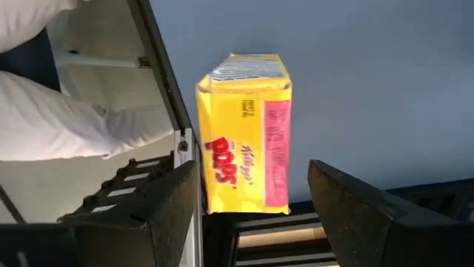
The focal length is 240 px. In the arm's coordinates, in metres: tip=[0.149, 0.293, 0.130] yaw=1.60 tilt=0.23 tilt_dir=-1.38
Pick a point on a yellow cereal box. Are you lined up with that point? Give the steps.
Yellow cereal box: at (244, 133)
Spot straight below the gripper: (258, 170)
Offset right in the image ≈ -0.007 m
Offset up in the image ≈ 0.017 m
Image right, in the arm's axes = (cos(yaw), sin(yaw)) = (cos(1.60), sin(1.60)) = (-0.029, 1.000)
Image up, in the arm's axes = (-sin(yaw), cos(yaw)) = (-1.000, -0.029)
Move = offset right * image right + offset up * image up = -0.007 * (-0.029, 1.000) + 0.017 * (-1.000, -0.029) = (-0.017, -0.007) m
Target = tip + move = (0.149, 0.293) + (-0.017, -0.007) = (0.132, 0.286) m
Length of the move = sqrt((-0.017)^2 + (-0.007)^2) = 0.018 m
Lined up (within 0.02 m)? 0.018 < 0.02, so yes
